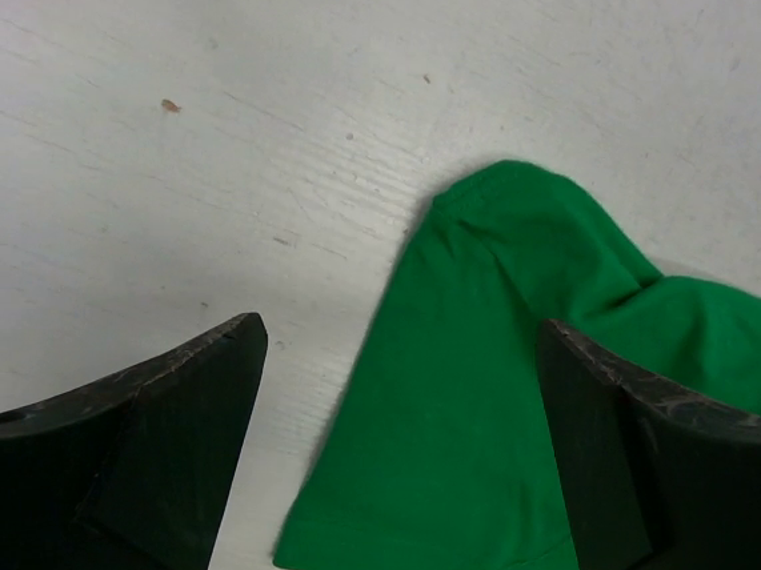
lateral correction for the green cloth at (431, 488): right
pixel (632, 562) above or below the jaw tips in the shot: below
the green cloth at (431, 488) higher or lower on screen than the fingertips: lower
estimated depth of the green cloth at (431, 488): 243mm
